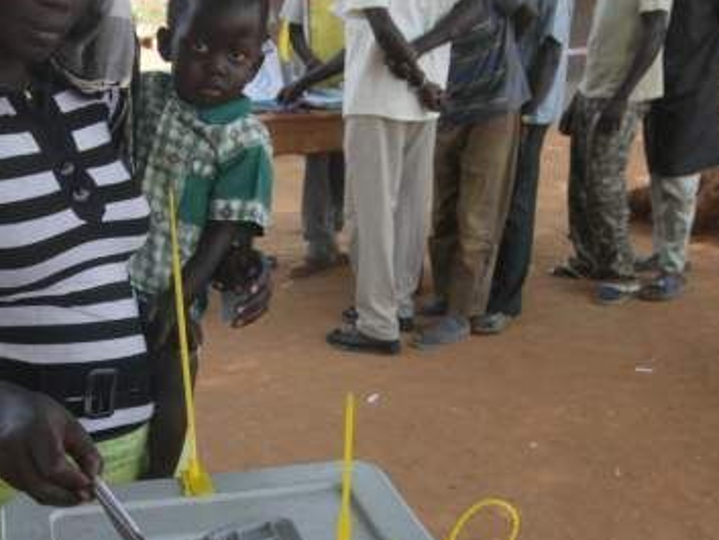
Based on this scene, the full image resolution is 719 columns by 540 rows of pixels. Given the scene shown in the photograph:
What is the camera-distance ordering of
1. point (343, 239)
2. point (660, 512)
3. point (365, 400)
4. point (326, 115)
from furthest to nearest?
point (343, 239) > point (326, 115) > point (365, 400) > point (660, 512)

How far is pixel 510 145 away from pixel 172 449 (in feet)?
10.8

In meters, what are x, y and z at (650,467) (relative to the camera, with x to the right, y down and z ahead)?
(1.03, 0.69, 3.55)

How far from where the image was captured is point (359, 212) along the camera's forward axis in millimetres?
4345

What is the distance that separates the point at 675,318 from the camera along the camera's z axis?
16.4 feet

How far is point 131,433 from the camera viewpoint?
150 centimetres

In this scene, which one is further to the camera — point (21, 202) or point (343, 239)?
point (343, 239)

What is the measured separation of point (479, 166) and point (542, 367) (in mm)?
949

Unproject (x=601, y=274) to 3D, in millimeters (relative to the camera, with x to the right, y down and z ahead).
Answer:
(1341, 22, 5582)

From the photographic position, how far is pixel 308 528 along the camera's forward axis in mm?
1154

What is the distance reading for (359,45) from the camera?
4111 mm

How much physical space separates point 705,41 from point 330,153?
204cm

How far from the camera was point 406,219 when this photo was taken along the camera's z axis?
14.9 ft

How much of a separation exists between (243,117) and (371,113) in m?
2.40

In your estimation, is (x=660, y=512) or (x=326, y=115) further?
(x=326, y=115)

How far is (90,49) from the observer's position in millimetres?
1452

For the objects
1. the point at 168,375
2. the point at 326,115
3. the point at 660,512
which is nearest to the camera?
the point at 168,375

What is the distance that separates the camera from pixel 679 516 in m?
3.22

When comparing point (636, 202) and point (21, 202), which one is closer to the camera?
point (21, 202)

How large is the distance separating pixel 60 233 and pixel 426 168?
3166mm

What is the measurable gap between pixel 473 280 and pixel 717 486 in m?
1.67

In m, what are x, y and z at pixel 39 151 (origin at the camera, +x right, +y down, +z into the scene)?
(-0.40, -0.15, 1.28)

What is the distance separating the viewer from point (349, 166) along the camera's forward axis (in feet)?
14.2
